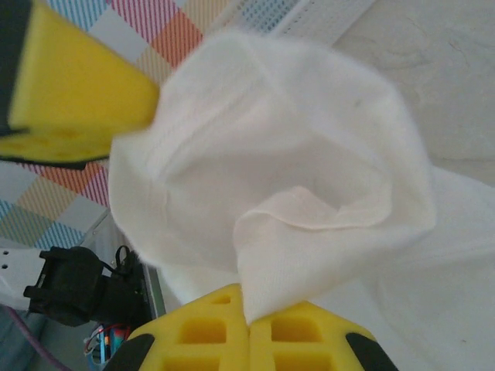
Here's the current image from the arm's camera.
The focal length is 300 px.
1. Estimate the distance between the fingertips and the cloth near (x=251, y=154). [inches] Leave out the unit.
1.8
